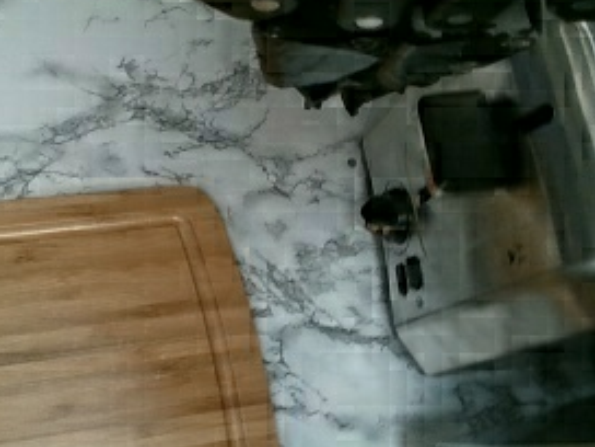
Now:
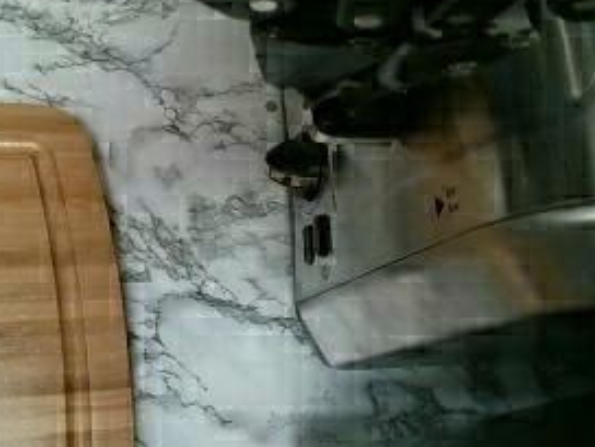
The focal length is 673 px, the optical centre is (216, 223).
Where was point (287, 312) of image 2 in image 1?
[384, 332]
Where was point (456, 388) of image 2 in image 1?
[528, 385]
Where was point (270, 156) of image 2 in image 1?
[363, 211]
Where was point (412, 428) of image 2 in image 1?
[494, 420]
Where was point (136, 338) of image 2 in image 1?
[267, 363]
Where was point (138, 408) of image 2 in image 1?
[275, 418]
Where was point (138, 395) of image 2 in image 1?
[273, 408]
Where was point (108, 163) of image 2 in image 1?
[228, 224]
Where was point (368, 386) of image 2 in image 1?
[456, 388]
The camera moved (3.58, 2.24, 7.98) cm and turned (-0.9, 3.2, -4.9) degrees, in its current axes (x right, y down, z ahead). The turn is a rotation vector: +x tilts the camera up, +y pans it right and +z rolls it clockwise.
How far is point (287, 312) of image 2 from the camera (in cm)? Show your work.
Match in image 1: (384, 332)
Lens distortion: small
Without the rotation = (384, 332) rotated by (0.9, -3.2, 4.9) degrees = (335, 332)
Parallax in x = 335 - 287 = 48 px
Pixels from centre = 335 - 216 = 119 px
Depth = (focal length × move right - pixels from centre × move ahead) / parallax = (673 × 3.58 - 119 × 7.98) / 48 = (2409.34 - 949.62) / 48 = 1459.72 / 48 = 30.4 cm
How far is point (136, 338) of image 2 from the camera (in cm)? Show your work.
Match in image 1: (267, 363)
Lens distortion: small
Without the rotation = (267, 363) rotated by (0.9, -3.2, 4.9) degrees = (218, 354)
Parallax in x = 218 - 136 = 82 px
Pixels from centre = 218 - 216 = 2 px
Depth = (focal length × move right - pixels from centre × move ahead) / parallax = (673 × 3.58 - 2 × 7.98) / 82 = (2409.34 - 15.96) / 82 = 2393.38 / 82 = 29.2 cm
